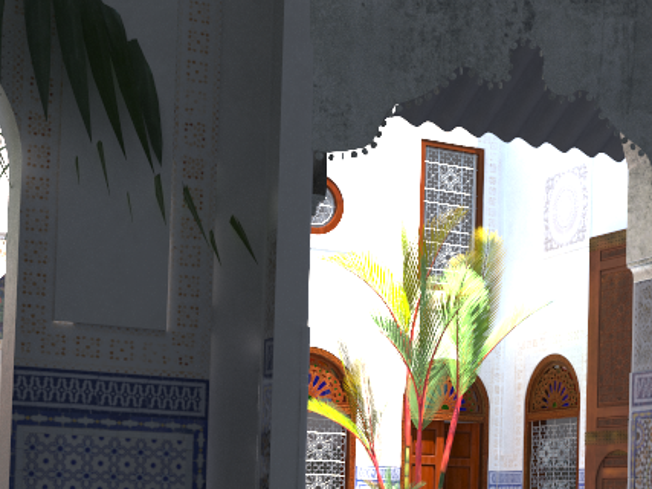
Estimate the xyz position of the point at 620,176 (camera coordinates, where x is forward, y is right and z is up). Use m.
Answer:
(7.81, 1.71, 0.39)

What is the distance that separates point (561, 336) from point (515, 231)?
964mm

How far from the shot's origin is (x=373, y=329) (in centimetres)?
848

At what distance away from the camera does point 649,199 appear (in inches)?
142

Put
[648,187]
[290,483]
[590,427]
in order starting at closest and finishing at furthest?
[290,483] → [648,187] → [590,427]

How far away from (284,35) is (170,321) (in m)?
0.69

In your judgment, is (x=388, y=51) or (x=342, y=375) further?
(x=342, y=375)

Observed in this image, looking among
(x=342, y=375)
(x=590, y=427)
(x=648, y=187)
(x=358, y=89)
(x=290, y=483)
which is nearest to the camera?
(x=290, y=483)

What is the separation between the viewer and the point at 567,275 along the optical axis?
820cm

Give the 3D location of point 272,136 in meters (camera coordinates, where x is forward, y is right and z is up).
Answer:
(3.31, -0.13, 0.25)

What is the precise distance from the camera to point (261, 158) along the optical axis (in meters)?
3.32

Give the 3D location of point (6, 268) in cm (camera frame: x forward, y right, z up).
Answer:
(300, -69, -6)

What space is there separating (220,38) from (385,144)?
5.46 metres

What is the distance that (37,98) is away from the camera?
10.2 ft

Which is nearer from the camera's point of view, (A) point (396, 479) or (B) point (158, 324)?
(B) point (158, 324)

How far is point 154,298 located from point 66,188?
1.01 feet

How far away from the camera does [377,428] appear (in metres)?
8.38

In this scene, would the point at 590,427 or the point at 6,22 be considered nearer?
the point at 6,22

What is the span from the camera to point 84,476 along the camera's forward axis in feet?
9.85

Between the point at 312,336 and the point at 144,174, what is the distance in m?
5.19

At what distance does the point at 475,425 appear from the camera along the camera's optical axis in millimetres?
8701

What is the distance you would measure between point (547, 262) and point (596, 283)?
0.78 meters

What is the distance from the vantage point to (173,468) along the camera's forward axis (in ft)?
10.1
